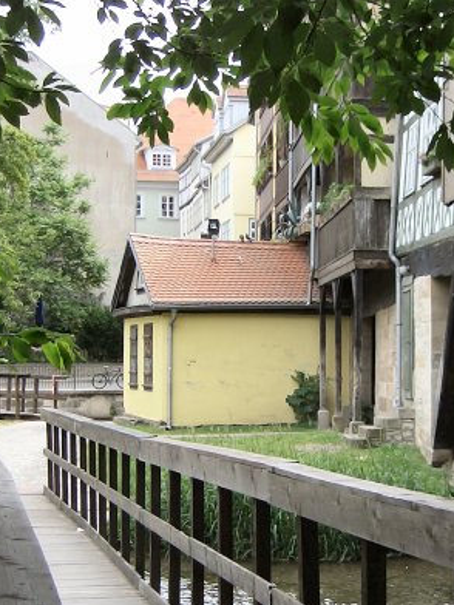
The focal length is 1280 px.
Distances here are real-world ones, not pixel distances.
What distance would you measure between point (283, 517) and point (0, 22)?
364 inches

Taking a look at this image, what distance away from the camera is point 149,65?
15.0 ft

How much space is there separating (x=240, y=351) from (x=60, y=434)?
43.5ft

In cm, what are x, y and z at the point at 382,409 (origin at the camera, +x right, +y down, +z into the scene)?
(261, 180, 2134)

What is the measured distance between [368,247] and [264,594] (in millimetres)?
15918

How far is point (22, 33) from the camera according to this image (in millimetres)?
3870

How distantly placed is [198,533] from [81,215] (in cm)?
3858

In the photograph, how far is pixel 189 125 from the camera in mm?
80174

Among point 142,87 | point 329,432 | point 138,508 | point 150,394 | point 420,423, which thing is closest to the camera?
point 142,87

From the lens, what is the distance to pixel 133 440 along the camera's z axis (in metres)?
7.64

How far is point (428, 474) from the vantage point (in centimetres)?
1311

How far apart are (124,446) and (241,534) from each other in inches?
182

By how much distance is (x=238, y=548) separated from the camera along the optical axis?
40.4 feet

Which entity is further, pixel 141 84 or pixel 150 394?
pixel 150 394

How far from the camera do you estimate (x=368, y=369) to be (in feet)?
78.2

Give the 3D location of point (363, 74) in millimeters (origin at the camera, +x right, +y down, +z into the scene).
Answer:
(464, -769, 4405)

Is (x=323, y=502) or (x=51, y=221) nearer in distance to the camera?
(x=323, y=502)

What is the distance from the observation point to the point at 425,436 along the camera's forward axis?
15639 mm

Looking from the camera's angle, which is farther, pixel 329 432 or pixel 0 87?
pixel 329 432

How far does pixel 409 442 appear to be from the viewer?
60.0 feet

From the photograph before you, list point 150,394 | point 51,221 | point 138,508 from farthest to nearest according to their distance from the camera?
point 51,221, point 150,394, point 138,508

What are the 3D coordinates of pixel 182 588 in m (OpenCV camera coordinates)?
(-0.37, 2.39, 10.53)

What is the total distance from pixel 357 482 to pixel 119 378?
1329 inches
